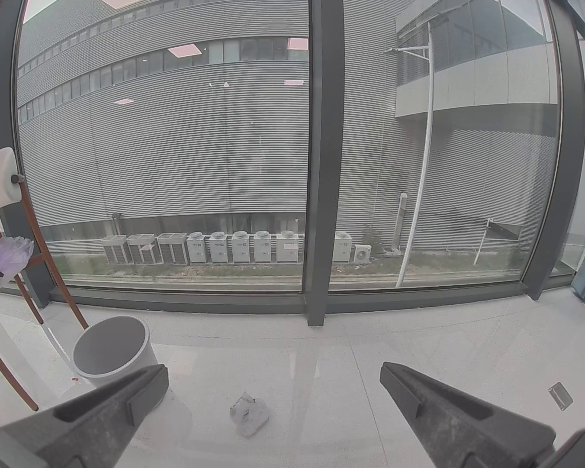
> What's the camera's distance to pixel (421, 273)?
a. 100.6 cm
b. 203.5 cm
a. 100.6 cm
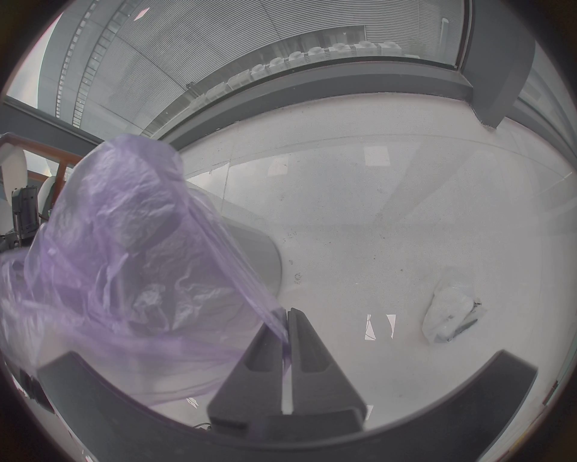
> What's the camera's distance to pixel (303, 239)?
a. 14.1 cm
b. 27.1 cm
b. 27.1 cm
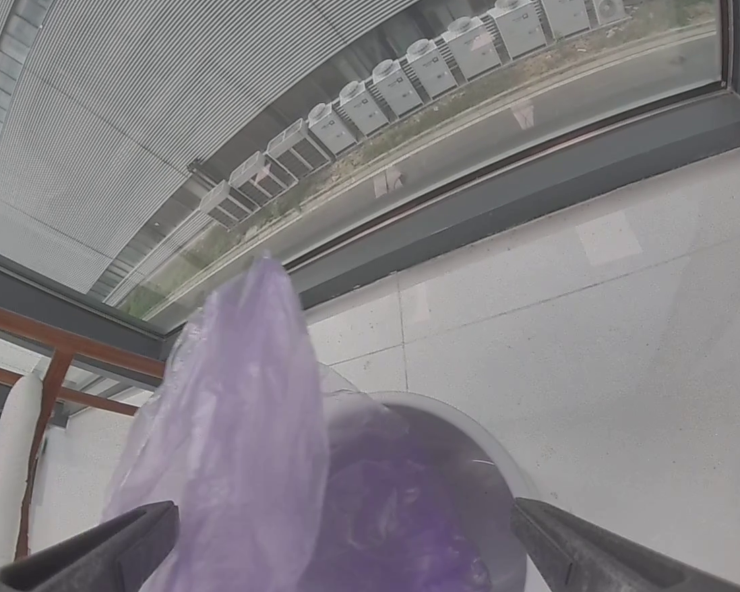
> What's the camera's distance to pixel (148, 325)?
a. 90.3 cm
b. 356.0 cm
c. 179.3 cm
a. 90.3 cm
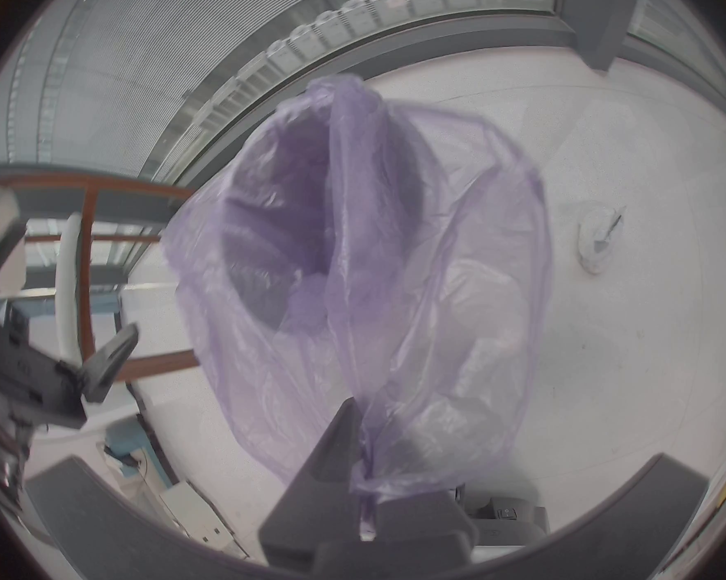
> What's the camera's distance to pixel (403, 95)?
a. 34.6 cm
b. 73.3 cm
a. 34.6 cm
